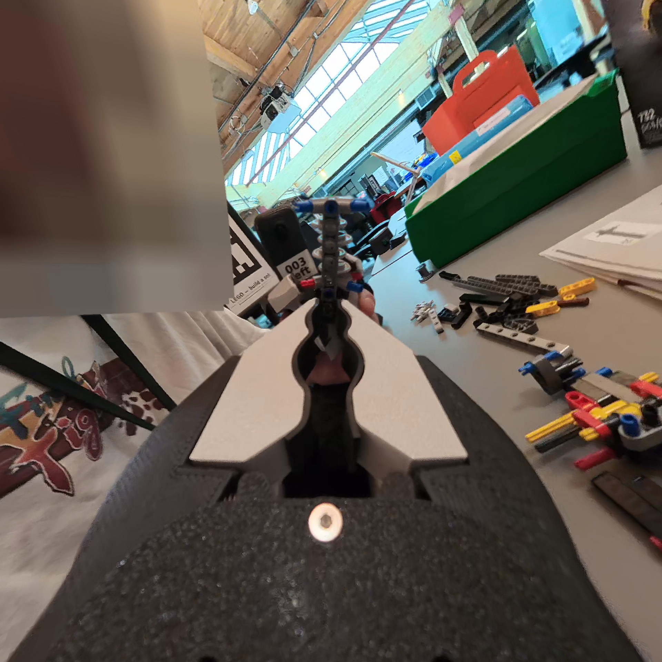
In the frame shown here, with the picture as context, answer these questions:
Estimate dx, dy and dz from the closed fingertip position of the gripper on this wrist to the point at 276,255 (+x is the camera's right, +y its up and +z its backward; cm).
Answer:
(-5.7, 6.5, -14.2)

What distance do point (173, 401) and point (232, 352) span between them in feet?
0.483

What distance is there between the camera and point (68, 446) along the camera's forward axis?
213 mm

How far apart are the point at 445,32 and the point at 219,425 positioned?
24.476 ft

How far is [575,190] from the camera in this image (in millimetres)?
384

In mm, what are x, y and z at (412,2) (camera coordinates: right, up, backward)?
(1389, 5612, -4751)

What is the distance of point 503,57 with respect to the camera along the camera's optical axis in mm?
1008

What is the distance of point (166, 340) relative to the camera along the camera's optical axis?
1.085ft

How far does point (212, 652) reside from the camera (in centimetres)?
3.7

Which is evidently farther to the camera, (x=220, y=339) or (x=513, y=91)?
(x=513, y=91)

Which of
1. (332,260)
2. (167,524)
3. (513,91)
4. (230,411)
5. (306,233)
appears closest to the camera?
(167,524)

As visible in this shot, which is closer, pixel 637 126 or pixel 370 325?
pixel 370 325

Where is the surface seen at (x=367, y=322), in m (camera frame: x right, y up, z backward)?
(0.015, 0.004, -0.113)

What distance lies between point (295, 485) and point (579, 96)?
0.558 meters

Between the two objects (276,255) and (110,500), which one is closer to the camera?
(110,500)

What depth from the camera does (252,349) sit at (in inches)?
3.86

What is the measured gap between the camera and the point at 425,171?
1.071m

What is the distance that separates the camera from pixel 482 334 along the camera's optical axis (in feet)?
0.873

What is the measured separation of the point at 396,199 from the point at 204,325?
3.042 m

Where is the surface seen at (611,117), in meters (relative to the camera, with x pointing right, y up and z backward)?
(0.345, 0.262, -0.341)

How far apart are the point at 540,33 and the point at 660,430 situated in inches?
271.54

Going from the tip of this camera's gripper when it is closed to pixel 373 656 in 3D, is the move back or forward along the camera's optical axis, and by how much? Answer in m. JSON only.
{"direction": "back", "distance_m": 0.116}

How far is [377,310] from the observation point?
20.35 inches

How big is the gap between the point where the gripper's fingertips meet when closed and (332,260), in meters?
0.024

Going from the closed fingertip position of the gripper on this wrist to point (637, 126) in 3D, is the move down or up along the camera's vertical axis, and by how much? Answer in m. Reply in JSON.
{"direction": "up", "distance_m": 0.234}

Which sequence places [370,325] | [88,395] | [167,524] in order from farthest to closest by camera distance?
[88,395] > [370,325] > [167,524]

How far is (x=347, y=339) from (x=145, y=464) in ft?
0.226
